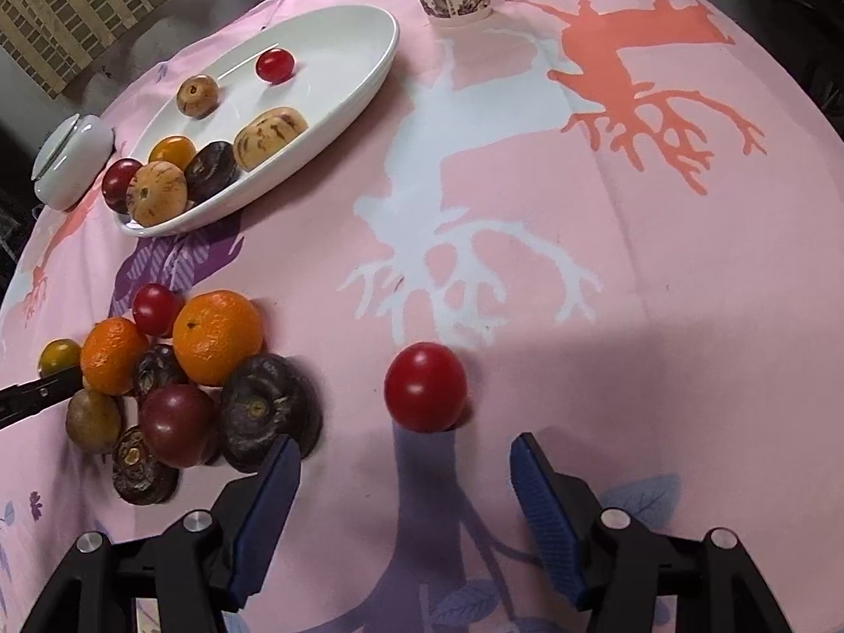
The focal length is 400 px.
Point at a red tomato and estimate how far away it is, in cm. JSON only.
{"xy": [425, 382], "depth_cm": 12.9}
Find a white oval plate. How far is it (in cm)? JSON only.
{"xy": [342, 49], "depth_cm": 25.6}
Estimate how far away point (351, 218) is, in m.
0.192
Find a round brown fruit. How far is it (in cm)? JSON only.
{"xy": [176, 415], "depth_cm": 14.8}
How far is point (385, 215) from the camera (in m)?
0.185
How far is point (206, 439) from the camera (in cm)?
15.4
